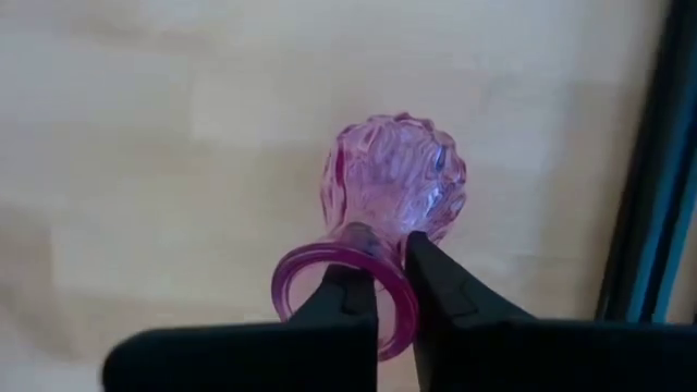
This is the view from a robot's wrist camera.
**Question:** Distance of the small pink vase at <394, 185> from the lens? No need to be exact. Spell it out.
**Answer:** twelve centimetres

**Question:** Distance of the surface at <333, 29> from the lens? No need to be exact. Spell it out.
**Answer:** seventeen centimetres

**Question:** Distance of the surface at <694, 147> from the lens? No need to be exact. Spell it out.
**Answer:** seventeen centimetres

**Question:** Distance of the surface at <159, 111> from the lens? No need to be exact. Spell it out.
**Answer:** eighteen centimetres

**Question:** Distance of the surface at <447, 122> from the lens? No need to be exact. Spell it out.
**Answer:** eighteen centimetres

